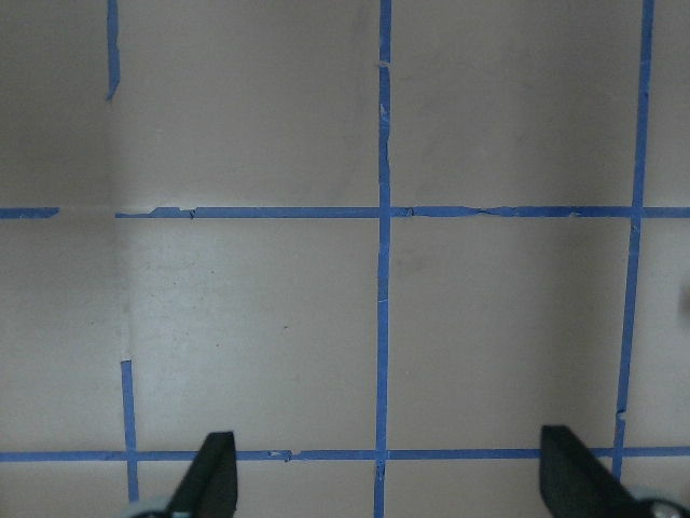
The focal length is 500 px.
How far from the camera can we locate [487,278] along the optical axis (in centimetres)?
47.8

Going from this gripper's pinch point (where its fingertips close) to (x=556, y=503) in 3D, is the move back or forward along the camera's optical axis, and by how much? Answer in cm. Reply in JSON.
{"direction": "back", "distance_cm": 2.7}

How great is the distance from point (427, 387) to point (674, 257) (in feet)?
0.88

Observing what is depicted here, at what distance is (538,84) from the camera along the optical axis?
1.498ft

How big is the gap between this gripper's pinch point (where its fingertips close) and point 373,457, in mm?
366

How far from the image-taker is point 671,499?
0.51 meters

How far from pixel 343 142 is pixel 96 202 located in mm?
235

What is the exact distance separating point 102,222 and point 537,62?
42.5 centimetres

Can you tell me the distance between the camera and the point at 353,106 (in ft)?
1.50

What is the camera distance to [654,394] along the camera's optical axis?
495 mm

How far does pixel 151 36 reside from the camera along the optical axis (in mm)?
446

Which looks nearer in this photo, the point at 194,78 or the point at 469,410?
the point at 194,78

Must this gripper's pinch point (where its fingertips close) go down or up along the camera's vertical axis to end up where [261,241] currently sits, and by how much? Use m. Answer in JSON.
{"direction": "up", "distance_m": 0.074}

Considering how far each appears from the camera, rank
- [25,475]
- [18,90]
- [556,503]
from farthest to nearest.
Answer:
1. [25,475]
2. [18,90]
3. [556,503]

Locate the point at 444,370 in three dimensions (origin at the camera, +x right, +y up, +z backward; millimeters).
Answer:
(95, -109, -489)

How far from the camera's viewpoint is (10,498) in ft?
1.64

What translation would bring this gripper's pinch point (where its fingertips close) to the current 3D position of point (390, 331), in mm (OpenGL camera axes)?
(30, -13, -324)

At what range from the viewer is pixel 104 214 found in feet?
1.53

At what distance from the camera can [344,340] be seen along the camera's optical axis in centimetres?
48.4

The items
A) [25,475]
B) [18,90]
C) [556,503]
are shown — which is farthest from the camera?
[25,475]

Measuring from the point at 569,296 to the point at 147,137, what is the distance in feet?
1.39

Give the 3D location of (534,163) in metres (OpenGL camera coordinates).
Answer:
(0.174, 0.089, -0.466)

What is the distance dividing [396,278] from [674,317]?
0.901ft

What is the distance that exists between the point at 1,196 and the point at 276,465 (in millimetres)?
365

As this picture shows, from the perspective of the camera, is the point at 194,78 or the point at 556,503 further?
the point at 194,78

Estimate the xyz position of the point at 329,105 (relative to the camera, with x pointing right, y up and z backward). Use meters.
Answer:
(-0.016, 0.140, -0.456)
